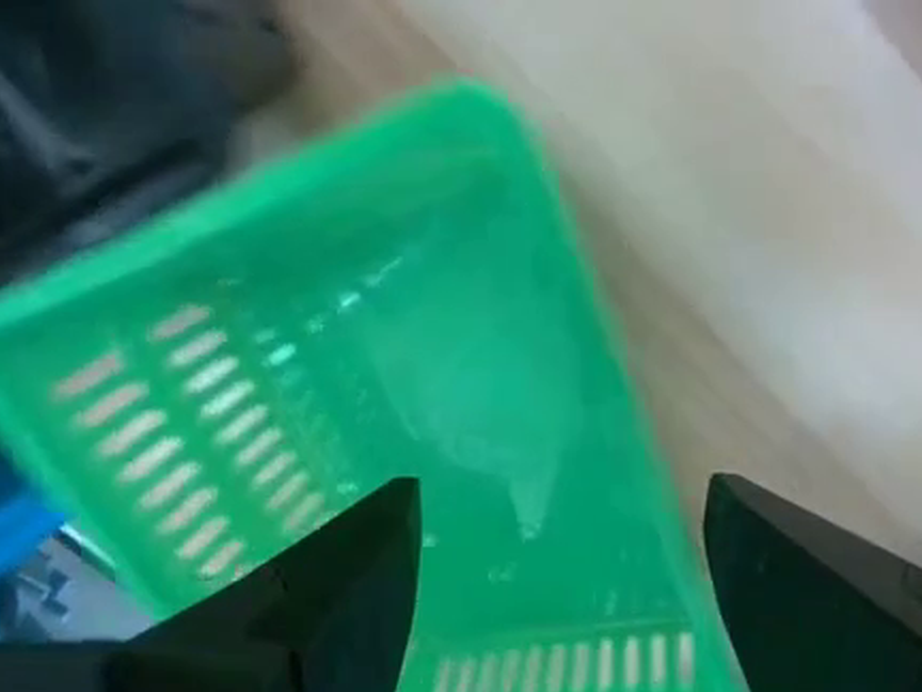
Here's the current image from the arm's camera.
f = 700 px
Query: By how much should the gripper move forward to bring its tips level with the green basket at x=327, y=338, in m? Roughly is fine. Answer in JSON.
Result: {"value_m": 0.08}
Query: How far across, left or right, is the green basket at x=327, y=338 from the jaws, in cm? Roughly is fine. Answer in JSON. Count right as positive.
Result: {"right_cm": -6}
